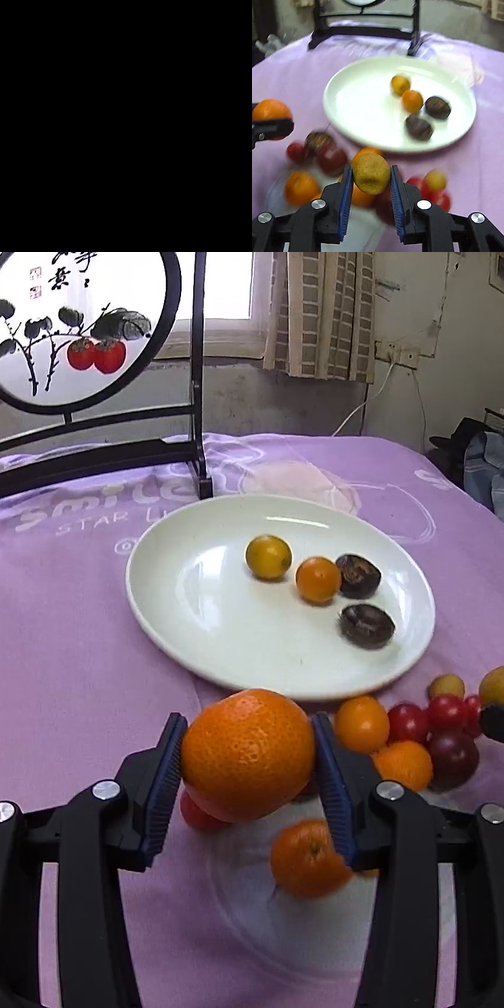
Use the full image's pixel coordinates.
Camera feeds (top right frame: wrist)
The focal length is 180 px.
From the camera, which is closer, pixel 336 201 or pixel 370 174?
pixel 336 201

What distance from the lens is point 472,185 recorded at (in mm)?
199

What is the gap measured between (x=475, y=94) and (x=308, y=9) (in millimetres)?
1396

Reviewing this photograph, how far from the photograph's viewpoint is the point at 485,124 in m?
0.269

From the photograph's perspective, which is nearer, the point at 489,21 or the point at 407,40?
the point at 407,40

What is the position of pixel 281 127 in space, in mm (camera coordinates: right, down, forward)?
(-86, 2, 145)

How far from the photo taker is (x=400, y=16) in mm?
436

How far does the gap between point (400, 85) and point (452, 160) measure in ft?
0.492

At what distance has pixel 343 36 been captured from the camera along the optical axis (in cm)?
59.6

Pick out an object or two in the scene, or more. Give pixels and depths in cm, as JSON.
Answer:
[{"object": "small yellow-brown fruit", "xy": [371, 174], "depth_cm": 11.2}]

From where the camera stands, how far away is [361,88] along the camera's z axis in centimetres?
34.0

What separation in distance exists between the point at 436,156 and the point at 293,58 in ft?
1.574

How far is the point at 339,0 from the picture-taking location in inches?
40.03

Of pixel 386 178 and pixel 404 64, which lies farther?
pixel 404 64

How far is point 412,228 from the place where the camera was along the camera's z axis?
0.217ft

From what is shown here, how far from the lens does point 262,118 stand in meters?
0.141

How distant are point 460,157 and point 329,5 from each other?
132.5cm

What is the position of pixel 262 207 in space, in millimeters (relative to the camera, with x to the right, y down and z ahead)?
(-148, 106, 180)
